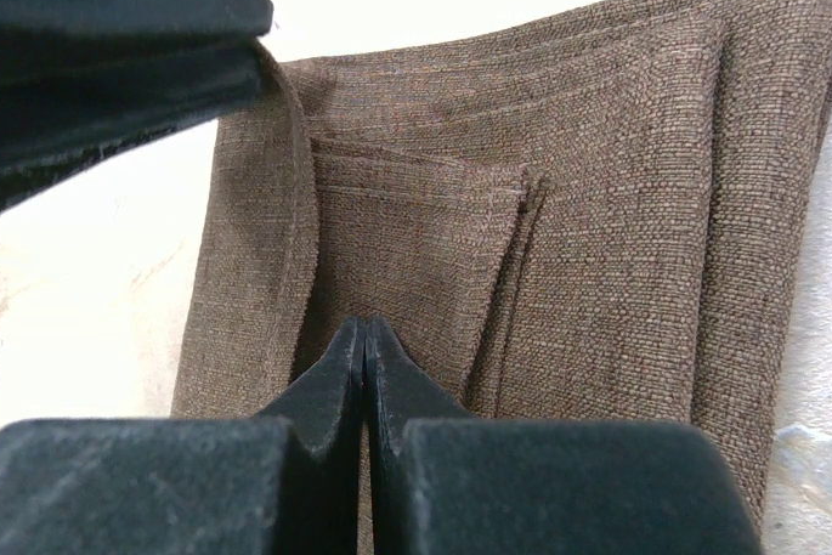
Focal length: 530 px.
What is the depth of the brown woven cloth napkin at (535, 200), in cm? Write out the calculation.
True size ≈ 15.0 cm
Edges: (217, 143), (798, 248)
Apparent size = √((798 − 217)² + (248 − 143)²) = 590 px
Distance from the camera = focal length × true size ÷ apparent size = 530 × 15.0 ÷ 590 = 13.5 cm
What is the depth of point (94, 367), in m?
0.252
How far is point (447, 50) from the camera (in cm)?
14.7
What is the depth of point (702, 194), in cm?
10.3
